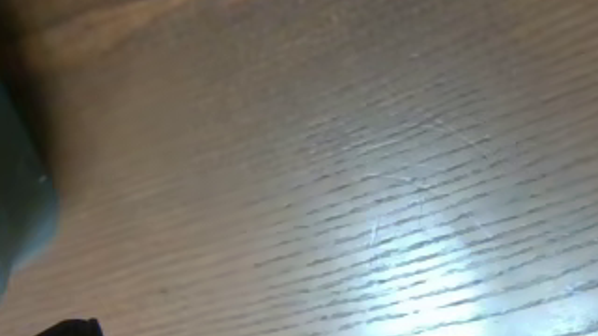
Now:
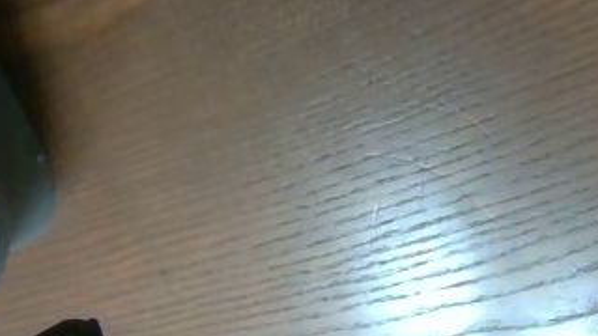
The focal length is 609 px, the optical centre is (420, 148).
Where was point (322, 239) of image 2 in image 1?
[321, 258]
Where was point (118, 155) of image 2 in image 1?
[120, 176]
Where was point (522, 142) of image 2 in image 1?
[518, 163]
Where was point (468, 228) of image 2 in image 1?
[466, 247]
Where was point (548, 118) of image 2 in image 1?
[544, 139]
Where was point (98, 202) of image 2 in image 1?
[99, 222]
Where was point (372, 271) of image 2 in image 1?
[371, 290]
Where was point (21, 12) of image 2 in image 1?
[25, 35]
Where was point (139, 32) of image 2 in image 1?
[141, 55]
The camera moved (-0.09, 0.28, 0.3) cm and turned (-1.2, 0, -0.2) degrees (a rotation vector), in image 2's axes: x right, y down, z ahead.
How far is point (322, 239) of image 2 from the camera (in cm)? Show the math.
Same point in image 1: (321, 258)
Lens distortion: small
With the camera's turn undone = (321, 258) rotated by (1.2, 0, 0.2) degrees = (321, 245)
Parallax in y = 245 - 239 = 6 px, too small to triangulate
Depth: about 25.0 cm
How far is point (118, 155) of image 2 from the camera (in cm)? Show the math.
Same point in image 1: (120, 176)
Lens distortion: small
With the camera's turn undone = (120, 176) rotated by (1.2, 0, 0.2) degrees = (120, 162)
Parallax in y = 162 - 155 = 7 px, too small to triangulate
Depth: about 25.7 cm
